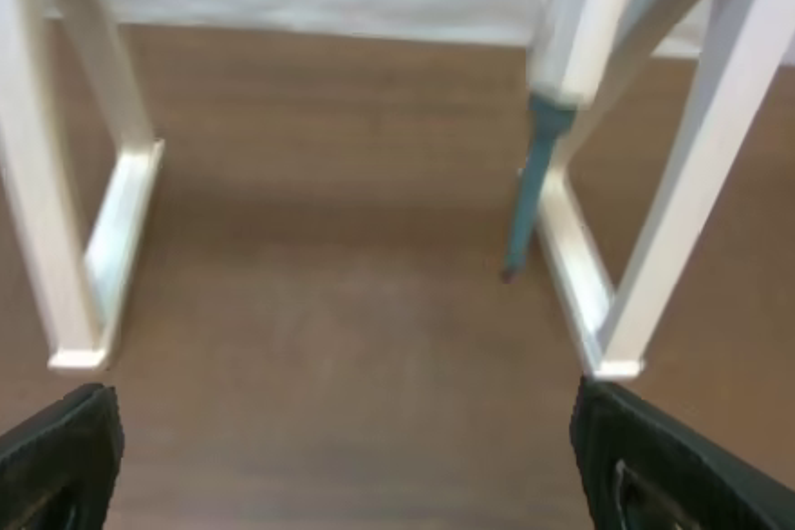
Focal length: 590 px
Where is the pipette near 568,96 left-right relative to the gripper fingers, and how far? The side offset from the fingertips to the pipette near 568,96 works out to 72 millimeters right.
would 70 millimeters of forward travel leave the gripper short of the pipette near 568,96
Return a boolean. True
